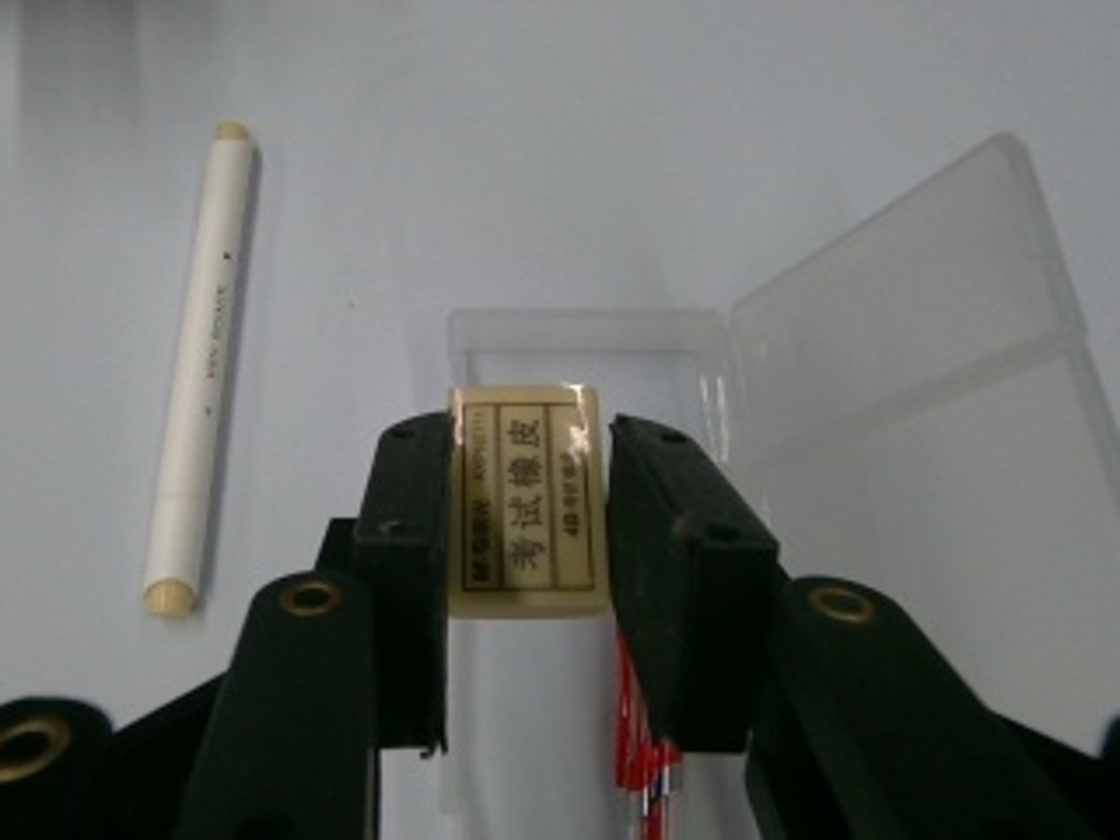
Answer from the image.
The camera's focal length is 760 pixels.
Q: If the photo were read like a map with north at the top, which of the white pen seen at <201, 372> or the eraser seen at <526, 502> would be further south?
A: the eraser
Q: If this photo were flipped left-to-right, would the white pen seen at <201, 372> be to the left or right of the eraser seen at <526, 502>?
A: right
Q: If someone wrongly assumed the white pen seen at <201, 372> and the eraser seen at <526, 502> were equally far from the camera, would they overestimate or underestimate how big the white pen seen at <201, 372> is compared with the eraser seen at <526, 502>?
A: underestimate
Q: Of the two upright gridlines in a rule-of-thirds overlay, which one, right or left, is more distant from the white pen seen at <201, 372>?
A: right
Q: Would `dist(the eraser seen at <526, 502>) < dist(the white pen seen at <201, 372>)` evaluate to true, with dist measured from the camera?
A: yes
Q: If someone viewed this photo upside down, would the eraser seen at <526, 502> look higher than the white pen seen at <201, 372> to them?
A: yes
